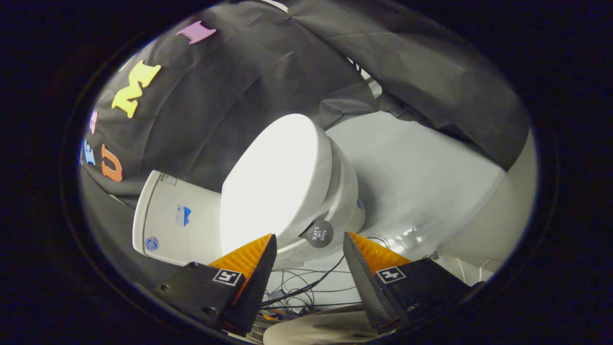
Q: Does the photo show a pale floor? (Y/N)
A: Y.
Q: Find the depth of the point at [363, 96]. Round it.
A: ~0.74 meters.
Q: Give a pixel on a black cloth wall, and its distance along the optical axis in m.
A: [230, 81], 0.60 meters
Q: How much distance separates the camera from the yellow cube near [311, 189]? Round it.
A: No yellow cube in view, so I can't say.
